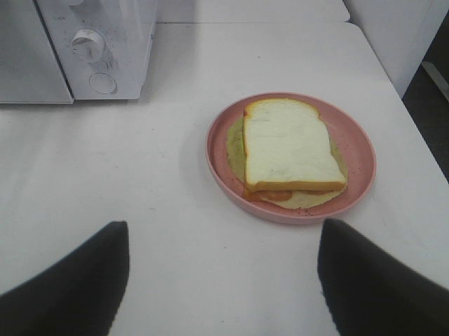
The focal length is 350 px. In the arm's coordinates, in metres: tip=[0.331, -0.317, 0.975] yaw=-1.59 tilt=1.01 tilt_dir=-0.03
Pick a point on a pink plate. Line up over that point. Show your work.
Pink plate: pixel (353, 141)
Going straight down, the gripper lands: below the picture
Offset right in the picture: about 0.181 m
Offset up in the picture: about 0.243 m
Picture right, in the arm's axes = (cos(yaw), sin(yaw)) = (cos(-1.59), sin(-1.59)) = (-0.019, -1.000)
Picture up, in the arm's axes = (-sin(yaw), cos(yaw)) = (1.000, -0.019)
Move = offset right * picture right + offset up * picture up = 0.181 * (-0.019, -1.000) + 0.243 * (1.000, -0.019) = (0.240, -0.186) m
Goal = tip + move = (0.331, -0.317) + (0.240, -0.186) = (0.571, -0.503) m
Distance to move = sqrt(0.240^2 + (-0.186)^2) = 0.304 m
Lined up before moving (within 0.02 m)? 0.304 >= 0.02, so no
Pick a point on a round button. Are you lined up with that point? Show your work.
Round button: pixel (102, 83)
Going straight down, the gripper lands: below the picture
Offset right in the picture: about -0.155 m
Offset up in the picture: about 0.327 m
Picture right, in the arm's axes = (cos(yaw), sin(yaw)) = (cos(-1.59), sin(-1.59)) = (-0.019, -1.000)
Picture up, in the arm's axes = (-sin(yaw), cos(yaw)) = (1.000, -0.019)
Move = offset right * picture right + offset up * picture up = -0.155 * (-0.019, -1.000) + 0.327 * (1.000, -0.019) = (0.330, 0.149) m
Goal = tip + move = (0.331, -0.317) + (0.330, 0.149) = (0.661, -0.168) m
Distance to move = sqrt(0.330^2 + 0.149^2) = 0.362 m
Lined up (within 0.02 m)? 0.362 >= 0.02, so no
